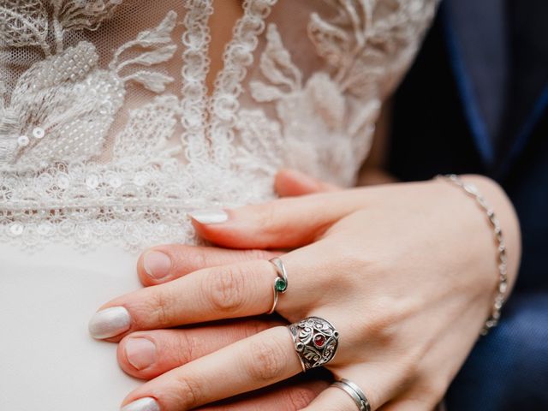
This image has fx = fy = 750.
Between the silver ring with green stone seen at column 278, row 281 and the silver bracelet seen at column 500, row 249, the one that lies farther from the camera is the silver bracelet.
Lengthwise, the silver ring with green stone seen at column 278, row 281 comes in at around 1.7 cm.
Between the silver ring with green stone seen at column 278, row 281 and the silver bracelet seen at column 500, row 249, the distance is 10.2 cm.
